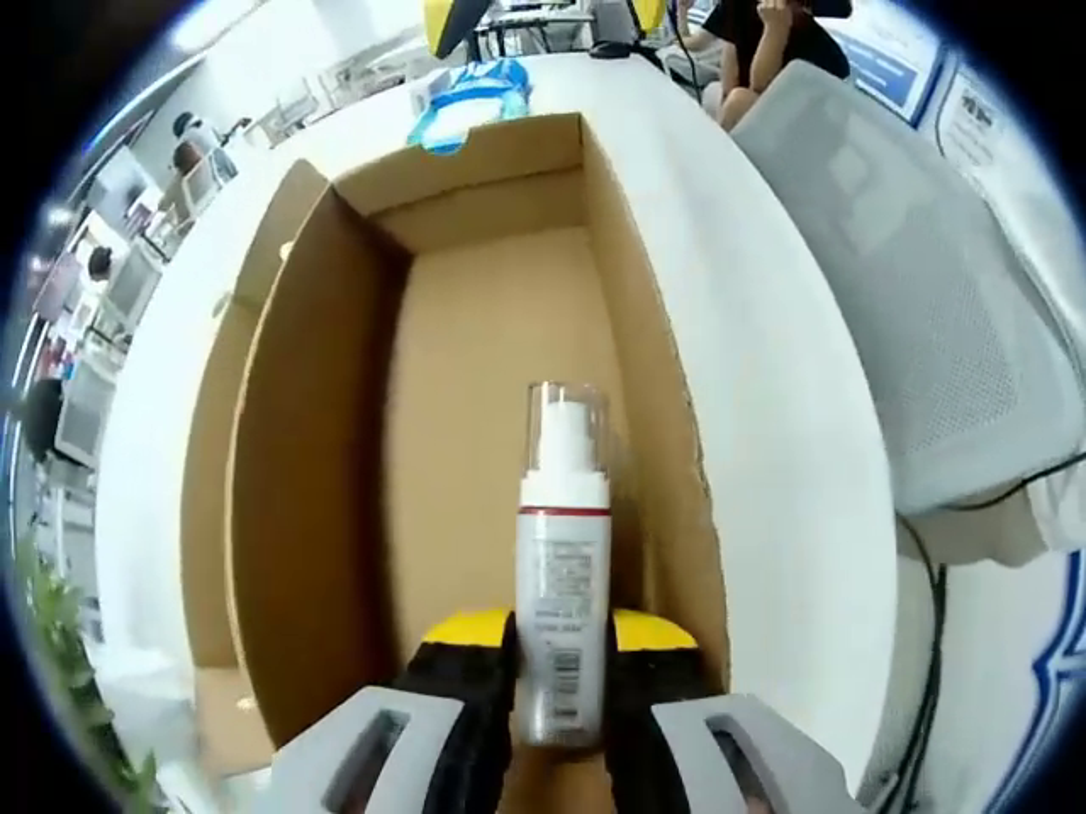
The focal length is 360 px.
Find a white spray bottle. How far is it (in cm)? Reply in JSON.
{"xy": [560, 585], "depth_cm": 9.2}
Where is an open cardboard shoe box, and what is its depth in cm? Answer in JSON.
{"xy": [323, 441], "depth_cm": 14.6}
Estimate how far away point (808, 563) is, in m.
0.15
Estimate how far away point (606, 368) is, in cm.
18.3
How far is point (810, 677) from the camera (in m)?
0.13
